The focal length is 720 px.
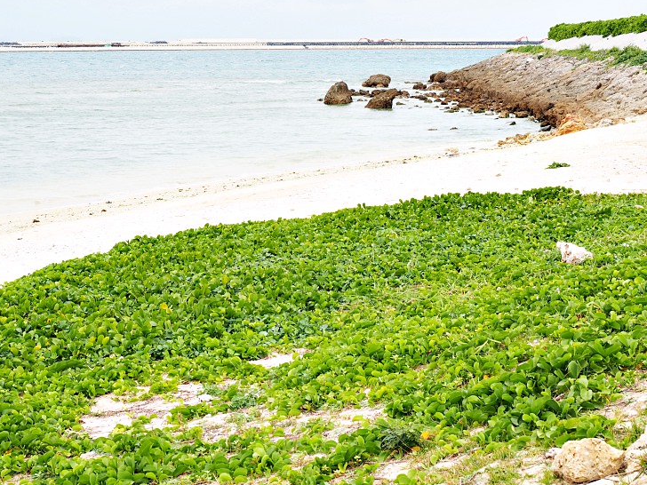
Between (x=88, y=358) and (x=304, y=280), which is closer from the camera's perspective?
(x=88, y=358)

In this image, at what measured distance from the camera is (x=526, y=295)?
1025 centimetres

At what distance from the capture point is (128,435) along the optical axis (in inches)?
307

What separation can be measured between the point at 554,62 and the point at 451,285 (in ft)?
190

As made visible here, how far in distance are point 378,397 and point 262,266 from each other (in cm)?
611

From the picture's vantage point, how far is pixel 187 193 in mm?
27462

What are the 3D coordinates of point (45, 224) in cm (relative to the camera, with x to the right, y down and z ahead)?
(-865, -56, 2230)

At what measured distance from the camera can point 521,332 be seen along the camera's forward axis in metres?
8.82

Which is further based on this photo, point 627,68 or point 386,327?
point 627,68

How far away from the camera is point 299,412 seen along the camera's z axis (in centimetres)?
831

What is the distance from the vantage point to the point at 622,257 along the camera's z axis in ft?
38.6

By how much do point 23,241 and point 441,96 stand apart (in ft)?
190

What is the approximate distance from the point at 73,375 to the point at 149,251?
5.75 meters

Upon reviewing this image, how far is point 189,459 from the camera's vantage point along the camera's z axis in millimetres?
7266

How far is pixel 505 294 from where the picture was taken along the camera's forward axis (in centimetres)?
1050

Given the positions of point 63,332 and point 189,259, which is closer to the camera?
point 63,332

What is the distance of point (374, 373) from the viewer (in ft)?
28.6

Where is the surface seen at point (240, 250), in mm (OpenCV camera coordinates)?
(-1739, 161, 15034)

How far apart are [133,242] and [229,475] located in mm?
10437

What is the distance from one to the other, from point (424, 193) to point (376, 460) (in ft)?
47.9

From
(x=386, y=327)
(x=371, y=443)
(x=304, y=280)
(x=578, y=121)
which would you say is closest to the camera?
(x=371, y=443)

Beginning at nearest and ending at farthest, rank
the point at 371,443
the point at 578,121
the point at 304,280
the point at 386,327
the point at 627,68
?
1. the point at 371,443
2. the point at 386,327
3. the point at 304,280
4. the point at 578,121
5. the point at 627,68

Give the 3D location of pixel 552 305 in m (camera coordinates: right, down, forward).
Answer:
(3.03, 0.83, 9.57)
